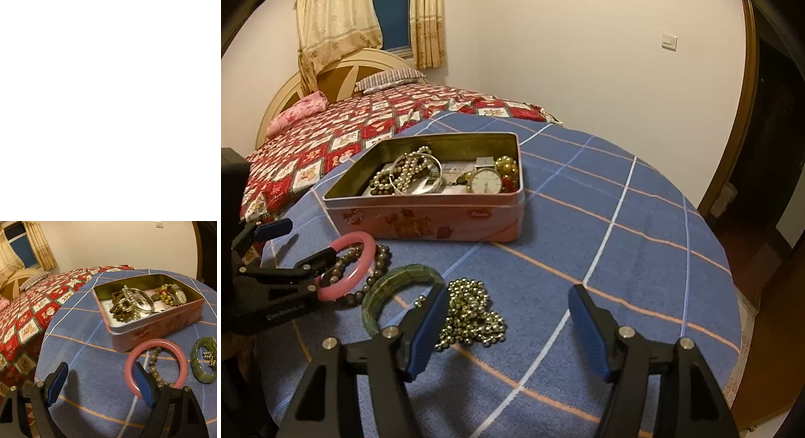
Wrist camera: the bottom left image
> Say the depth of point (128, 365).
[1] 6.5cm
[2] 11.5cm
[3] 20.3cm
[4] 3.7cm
2
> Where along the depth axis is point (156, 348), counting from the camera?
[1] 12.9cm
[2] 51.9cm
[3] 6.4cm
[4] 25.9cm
1
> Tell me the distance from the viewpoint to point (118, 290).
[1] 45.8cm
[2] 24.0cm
2
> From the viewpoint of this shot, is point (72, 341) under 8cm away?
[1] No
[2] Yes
1
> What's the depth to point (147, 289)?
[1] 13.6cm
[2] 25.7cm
2
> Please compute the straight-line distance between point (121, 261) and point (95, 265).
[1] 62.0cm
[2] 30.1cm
1
